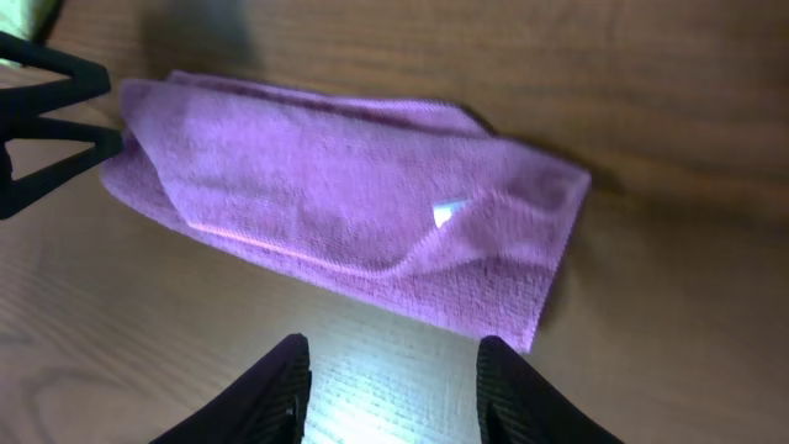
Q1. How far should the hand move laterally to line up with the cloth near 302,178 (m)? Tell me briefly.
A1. Roughly 0.052 metres left for the cloth near 302,178.

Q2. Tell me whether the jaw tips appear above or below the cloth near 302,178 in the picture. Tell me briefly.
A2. In the picture, the jaw tips are below the cloth near 302,178.

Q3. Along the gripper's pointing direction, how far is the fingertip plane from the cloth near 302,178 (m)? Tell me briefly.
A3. Looks like 0.151 metres.

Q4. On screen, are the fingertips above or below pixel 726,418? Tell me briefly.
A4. The fingertips appear above pixel 726,418 in the shot.

